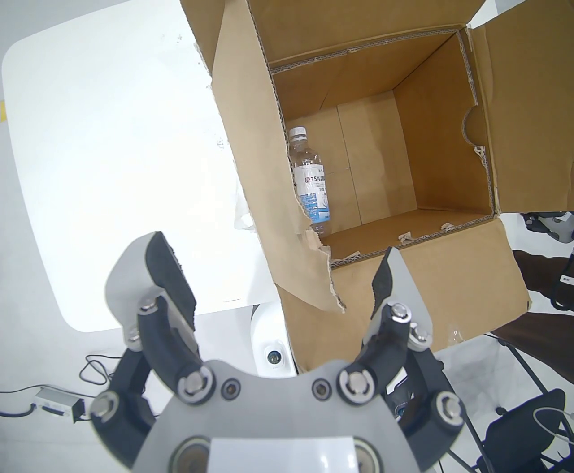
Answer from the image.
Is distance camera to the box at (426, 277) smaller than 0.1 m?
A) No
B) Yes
A
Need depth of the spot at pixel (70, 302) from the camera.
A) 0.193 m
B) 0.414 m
B
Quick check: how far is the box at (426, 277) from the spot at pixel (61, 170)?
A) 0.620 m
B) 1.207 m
A
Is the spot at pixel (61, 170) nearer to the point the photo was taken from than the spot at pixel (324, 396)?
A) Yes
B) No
B
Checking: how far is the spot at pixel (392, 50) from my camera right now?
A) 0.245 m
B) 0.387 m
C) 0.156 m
A
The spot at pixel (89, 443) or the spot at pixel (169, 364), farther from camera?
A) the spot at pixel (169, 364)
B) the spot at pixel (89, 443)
B
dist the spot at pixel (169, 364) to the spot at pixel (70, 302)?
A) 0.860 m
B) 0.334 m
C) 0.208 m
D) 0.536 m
D
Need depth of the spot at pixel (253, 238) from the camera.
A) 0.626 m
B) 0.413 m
B
